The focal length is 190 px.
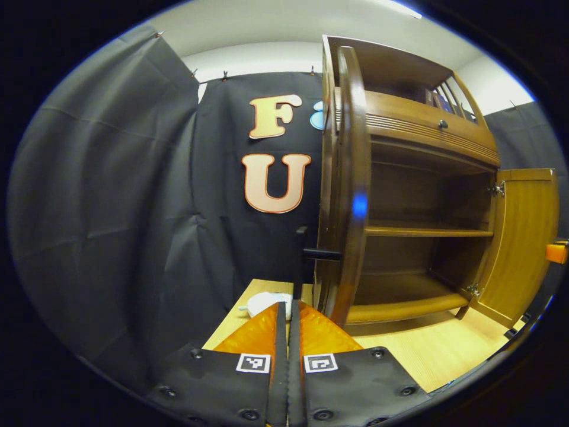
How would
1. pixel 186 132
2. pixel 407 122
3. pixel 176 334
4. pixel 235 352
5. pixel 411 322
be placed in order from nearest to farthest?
1. pixel 235 352
2. pixel 407 122
3. pixel 411 322
4. pixel 176 334
5. pixel 186 132

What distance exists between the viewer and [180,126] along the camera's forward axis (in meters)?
0.786

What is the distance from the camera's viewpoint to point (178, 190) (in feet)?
2.640

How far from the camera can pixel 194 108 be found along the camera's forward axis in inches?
34.47

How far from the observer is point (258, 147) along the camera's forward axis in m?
0.894

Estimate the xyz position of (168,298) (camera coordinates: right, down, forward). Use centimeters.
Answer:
(-55.3, 45.3, 68.9)

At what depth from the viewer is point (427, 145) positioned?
0.324 meters

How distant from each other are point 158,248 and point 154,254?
1.40 inches

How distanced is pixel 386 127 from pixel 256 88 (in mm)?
948

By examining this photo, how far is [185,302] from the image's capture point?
0.777m

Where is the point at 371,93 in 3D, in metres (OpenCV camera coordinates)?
(0.207, -0.330, 0.335)

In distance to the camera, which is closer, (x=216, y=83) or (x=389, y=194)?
(x=389, y=194)

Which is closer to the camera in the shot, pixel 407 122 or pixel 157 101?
pixel 407 122

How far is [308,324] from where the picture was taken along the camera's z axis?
9.9cm

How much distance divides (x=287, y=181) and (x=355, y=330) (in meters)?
0.747

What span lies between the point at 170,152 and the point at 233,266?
29.29 inches

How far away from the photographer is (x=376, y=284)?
1.959 ft
